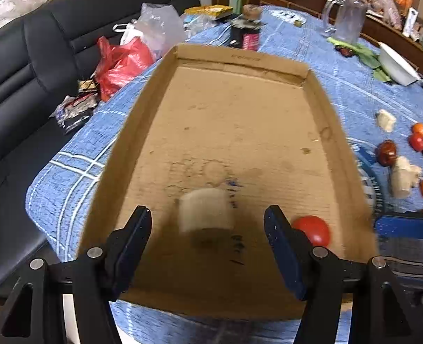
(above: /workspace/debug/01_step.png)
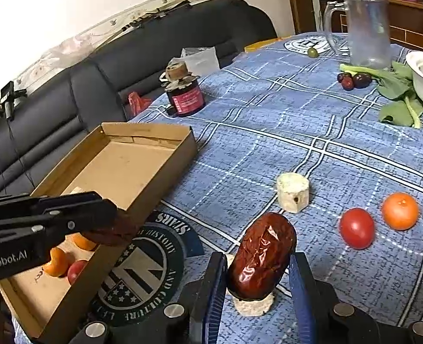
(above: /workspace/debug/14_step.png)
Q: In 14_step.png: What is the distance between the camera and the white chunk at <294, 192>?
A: 22.7 cm
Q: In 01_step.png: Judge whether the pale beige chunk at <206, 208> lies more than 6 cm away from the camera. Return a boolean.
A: true
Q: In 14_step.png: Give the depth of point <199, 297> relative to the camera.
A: 8.2 cm
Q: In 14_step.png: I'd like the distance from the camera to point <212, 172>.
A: 31.8 cm
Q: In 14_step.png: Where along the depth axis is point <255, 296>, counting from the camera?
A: 10.4 cm
